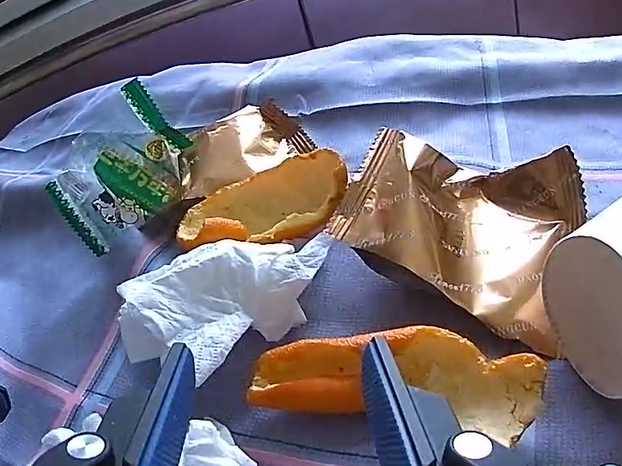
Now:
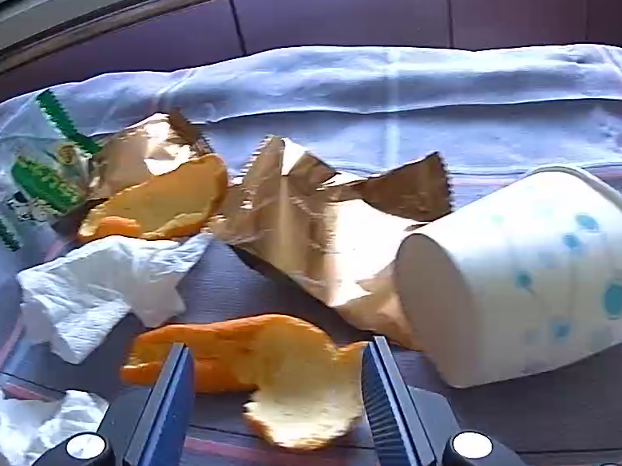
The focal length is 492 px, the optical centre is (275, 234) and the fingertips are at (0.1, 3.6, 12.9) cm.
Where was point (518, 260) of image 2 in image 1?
out of view
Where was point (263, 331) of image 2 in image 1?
[410, 344]
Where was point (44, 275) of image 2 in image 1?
[150, 287]
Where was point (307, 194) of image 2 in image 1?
[433, 191]
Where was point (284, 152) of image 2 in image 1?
[404, 145]
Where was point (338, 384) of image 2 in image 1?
[492, 400]
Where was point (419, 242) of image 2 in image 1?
[584, 245]
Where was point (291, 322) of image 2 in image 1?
[440, 334]
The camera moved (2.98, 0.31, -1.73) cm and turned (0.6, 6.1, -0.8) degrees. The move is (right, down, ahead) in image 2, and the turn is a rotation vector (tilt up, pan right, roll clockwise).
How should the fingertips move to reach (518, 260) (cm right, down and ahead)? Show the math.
Same point in image 1: out of view, so can't triangulate
Depth ≈ 12.6 cm
Right of the camera ≈ 6.8 cm
Down from the camera ≈ 0.7 cm
From the fingertips = (right, down, depth) - fingertips = (6.8, 0.7, 12.6) - (0.1, 3.6, 12.9) = (6.7, -2.9, -0.3) cm
Is that point where the fingertips would close? no
